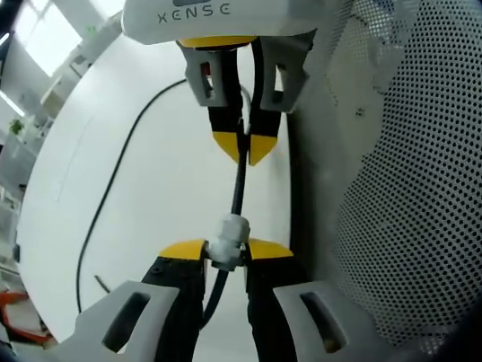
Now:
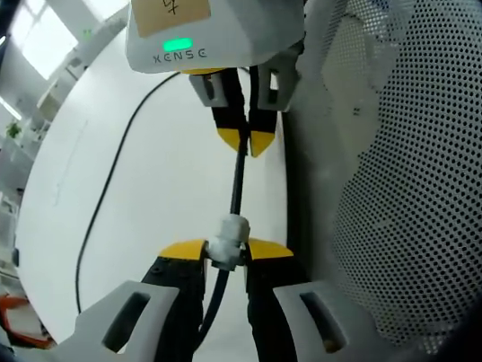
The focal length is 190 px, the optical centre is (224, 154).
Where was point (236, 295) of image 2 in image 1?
[236, 295]
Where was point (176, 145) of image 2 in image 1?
[180, 145]
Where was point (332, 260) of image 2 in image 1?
[334, 261]
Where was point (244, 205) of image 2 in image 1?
[245, 206]
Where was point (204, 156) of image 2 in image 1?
[207, 156]
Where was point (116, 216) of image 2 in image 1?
[118, 214]
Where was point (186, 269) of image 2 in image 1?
on the gripper
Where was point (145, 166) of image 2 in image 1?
[149, 165]
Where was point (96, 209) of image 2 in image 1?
[99, 207]
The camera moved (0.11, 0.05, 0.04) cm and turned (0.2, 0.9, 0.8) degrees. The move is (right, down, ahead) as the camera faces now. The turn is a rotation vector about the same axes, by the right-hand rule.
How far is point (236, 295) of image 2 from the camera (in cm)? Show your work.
In image 1: (236, 295)
Lens distortion: too large to triangulate
Depth by eye ≈ 16.1 cm
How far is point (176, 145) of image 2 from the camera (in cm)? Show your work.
In image 1: (180, 145)
Lens distortion: small
With the camera's turn undone = (180, 145) rotated by (-0.2, -0.9, -0.8) degrees = (177, 146)
Shift in x = 177 − 176 = 1 px, too small to triangulate
Depth by eye ≈ 28.9 cm
